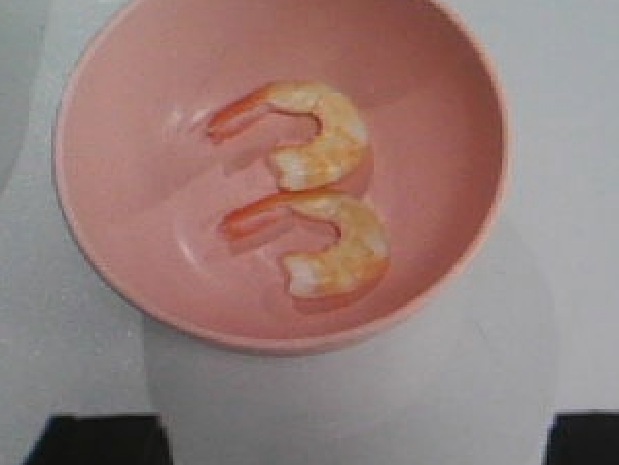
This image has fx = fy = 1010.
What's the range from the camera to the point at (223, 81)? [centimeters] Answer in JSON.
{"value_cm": 35.1}

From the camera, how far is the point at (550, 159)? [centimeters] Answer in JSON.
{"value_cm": 36.2}

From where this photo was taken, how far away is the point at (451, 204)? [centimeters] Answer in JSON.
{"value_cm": 31.7}

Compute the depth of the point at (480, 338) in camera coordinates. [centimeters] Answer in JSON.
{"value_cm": 33.6}

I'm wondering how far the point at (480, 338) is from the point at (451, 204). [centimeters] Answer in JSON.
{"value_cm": 4.9}

